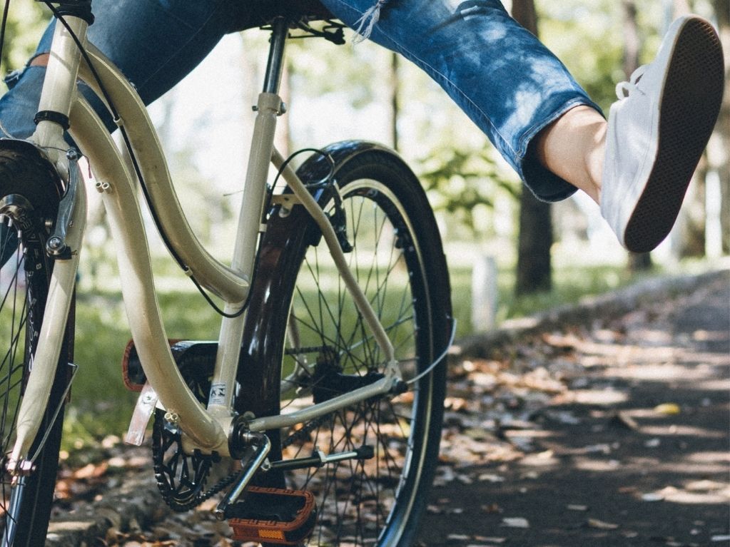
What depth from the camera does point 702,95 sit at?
1.58 metres

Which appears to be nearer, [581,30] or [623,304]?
[623,304]

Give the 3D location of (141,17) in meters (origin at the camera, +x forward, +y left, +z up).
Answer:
(2.04, 0.46, 0.53)

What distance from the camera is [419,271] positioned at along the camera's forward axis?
284 centimetres

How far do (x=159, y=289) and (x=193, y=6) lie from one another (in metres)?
8.34

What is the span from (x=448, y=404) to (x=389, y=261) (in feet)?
6.39

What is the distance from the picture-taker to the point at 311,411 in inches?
87.6

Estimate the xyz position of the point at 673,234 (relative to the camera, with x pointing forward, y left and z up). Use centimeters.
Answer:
(1794, -561, 70)

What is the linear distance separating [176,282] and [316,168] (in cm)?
923

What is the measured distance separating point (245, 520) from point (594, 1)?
870 inches

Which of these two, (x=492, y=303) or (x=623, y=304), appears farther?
(x=623, y=304)

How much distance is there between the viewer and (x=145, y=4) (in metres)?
2.05

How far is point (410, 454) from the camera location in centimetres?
283

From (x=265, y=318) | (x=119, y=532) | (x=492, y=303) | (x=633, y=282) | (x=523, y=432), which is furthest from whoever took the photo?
(x=633, y=282)

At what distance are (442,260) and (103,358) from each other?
2.89m

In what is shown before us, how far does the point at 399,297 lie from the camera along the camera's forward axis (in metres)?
3.19

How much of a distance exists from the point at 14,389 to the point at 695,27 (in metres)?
1.29

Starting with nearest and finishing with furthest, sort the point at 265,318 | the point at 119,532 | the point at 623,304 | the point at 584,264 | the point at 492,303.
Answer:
the point at 265,318 → the point at 119,532 → the point at 492,303 → the point at 623,304 → the point at 584,264

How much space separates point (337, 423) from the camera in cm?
353

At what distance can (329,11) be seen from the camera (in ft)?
7.22

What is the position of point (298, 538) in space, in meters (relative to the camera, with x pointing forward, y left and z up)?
(2.06, 0.14, -0.55)

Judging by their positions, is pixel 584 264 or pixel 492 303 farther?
pixel 584 264

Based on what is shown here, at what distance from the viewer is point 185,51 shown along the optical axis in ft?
6.93
